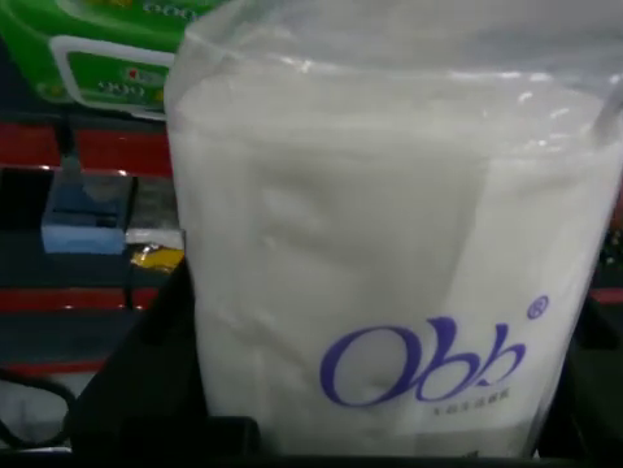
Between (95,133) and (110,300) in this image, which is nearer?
(95,133)

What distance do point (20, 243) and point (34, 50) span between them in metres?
0.522

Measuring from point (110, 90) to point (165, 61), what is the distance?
0.056m

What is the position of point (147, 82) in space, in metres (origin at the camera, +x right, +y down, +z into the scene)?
(-0.117, -0.107, 0.304)

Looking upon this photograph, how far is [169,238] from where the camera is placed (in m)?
0.719

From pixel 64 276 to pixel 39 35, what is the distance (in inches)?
20.34

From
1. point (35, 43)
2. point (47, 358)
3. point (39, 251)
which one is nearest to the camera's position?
point (35, 43)

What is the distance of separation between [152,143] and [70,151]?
0.213 ft

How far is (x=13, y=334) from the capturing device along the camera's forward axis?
0.990 meters

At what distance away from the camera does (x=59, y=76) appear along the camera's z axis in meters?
0.299

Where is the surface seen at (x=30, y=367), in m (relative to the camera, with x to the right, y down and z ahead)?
(-0.641, 0.305, 0.982)

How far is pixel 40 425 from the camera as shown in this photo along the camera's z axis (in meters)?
0.958

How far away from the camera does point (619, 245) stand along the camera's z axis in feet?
3.310

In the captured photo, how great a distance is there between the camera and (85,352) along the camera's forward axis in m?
1.017

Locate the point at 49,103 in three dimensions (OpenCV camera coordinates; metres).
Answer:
(-0.203, -0.101, 0.334)

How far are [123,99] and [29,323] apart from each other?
90.4 cm

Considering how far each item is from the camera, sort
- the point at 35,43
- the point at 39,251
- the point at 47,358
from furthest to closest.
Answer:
the point at 47,358 → the point at 39,251 → the point at 35,43

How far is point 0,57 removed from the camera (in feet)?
1.144

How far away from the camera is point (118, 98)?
12.53 inches

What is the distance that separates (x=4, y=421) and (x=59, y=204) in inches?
23.24

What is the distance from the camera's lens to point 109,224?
70.0 centimetres

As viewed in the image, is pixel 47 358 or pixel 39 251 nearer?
pixel 39 251
